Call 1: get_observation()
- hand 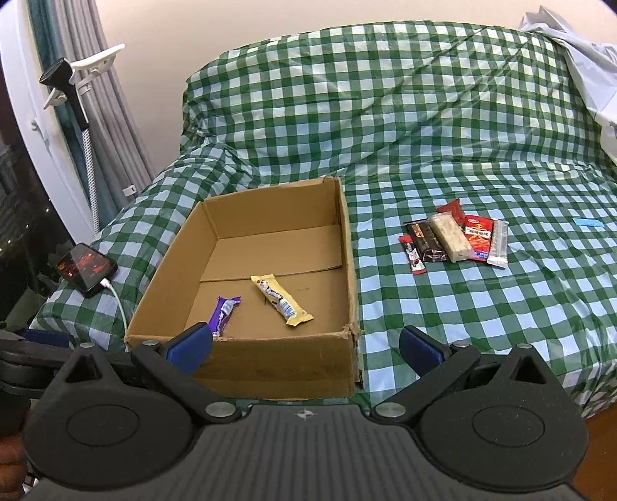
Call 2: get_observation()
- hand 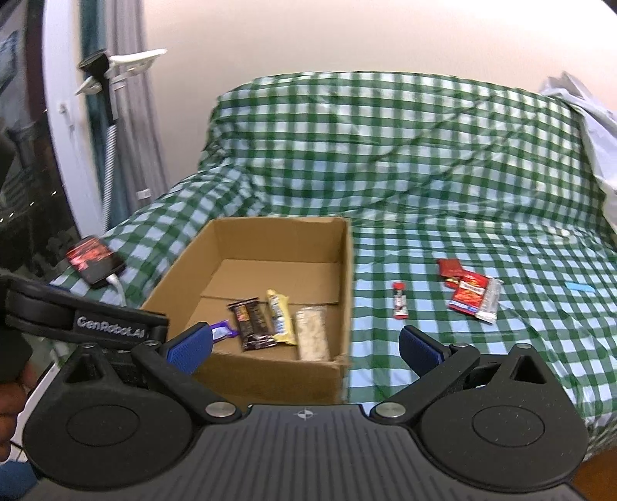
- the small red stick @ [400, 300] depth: 52.0 centimeters
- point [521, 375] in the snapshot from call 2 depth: 7.0 centimeters
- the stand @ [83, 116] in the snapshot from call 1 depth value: 58.8 centimeters
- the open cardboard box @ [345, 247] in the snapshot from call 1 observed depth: 35.1 centimeters
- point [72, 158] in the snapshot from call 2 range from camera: 82.6 centimeters
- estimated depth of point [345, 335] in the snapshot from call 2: 29.8 centimeters
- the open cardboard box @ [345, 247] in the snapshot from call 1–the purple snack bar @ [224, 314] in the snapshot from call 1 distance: 20.4 centimeters
